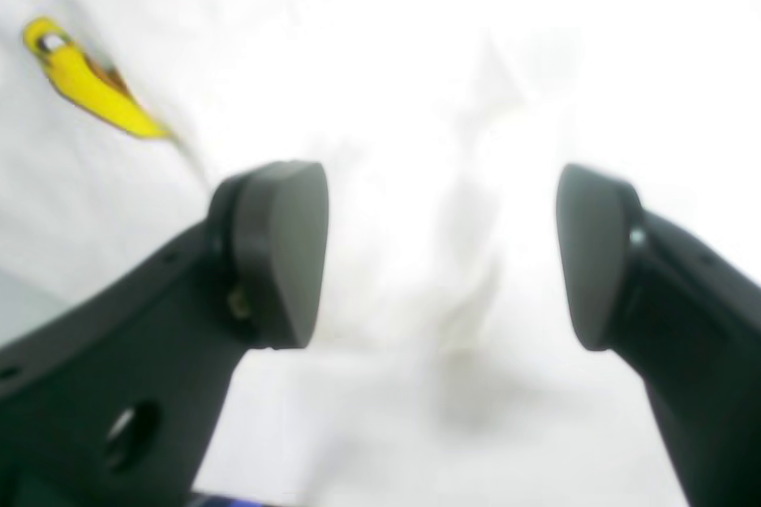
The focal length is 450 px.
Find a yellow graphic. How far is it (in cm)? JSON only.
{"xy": [85, 82], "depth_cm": 19.3}
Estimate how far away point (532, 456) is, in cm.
19.1
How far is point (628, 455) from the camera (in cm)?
18.7
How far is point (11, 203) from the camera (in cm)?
19.8
